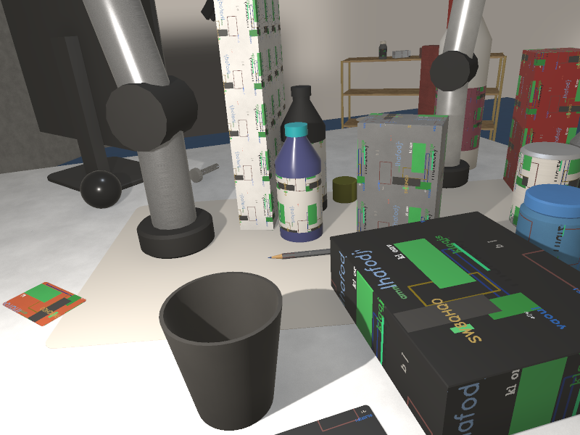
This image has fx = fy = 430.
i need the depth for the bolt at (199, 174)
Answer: 84.8 cm
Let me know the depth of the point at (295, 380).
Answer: 37.4 cm
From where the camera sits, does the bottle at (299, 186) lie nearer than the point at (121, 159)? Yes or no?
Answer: Yes
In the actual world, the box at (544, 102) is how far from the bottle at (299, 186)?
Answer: 40.1 cm
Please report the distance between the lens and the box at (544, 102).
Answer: 65.0 cm
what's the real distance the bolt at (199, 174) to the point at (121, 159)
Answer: 28.1 cm
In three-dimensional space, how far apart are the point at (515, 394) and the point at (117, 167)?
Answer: 87.9 cm
